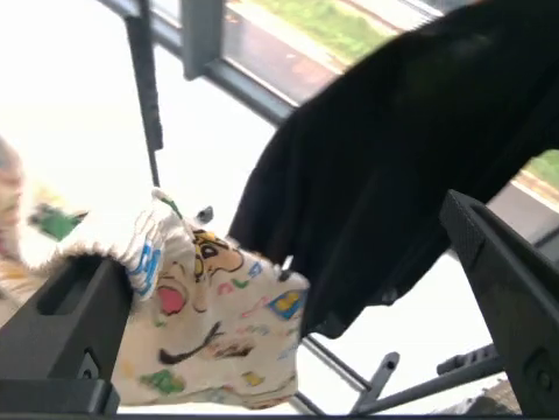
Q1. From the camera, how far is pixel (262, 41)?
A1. roughly 140.9 cm

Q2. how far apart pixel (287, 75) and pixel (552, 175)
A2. roughly 91.7 cm

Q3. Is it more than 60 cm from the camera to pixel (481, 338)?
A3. yep

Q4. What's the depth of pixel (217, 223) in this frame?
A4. roughly 124.9 cm

